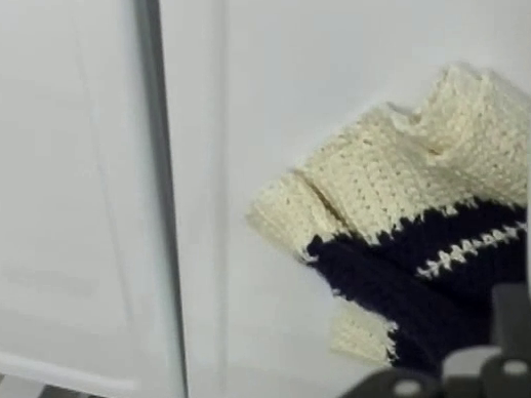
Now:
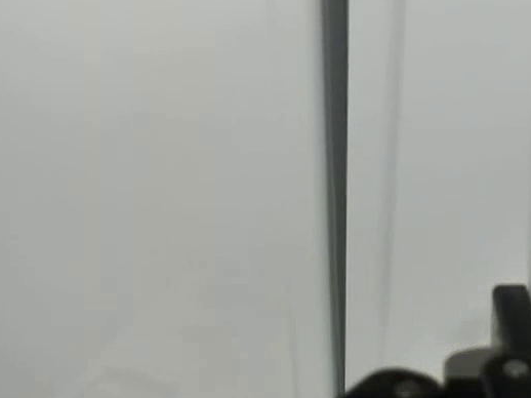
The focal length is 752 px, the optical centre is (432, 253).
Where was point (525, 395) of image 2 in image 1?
on the gripper
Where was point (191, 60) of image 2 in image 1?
out of view
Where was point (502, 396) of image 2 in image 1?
on the gripper
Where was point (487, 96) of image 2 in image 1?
out of view
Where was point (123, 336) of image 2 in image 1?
out of view
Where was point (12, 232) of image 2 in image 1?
out of view
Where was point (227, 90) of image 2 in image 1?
out of view
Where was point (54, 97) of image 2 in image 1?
out of view
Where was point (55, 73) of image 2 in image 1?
out of view
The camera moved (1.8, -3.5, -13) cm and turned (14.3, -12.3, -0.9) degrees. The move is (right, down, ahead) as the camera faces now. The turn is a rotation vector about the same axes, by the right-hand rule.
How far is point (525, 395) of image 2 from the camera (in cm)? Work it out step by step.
Match in image 1: it moves with the camera, so can't triangulate
Depth by eye: about 11.9 cm
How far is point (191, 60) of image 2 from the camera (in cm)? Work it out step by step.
Match in image 1: out of view, so can't triangulate
Depth by eye: about 47.8 cm
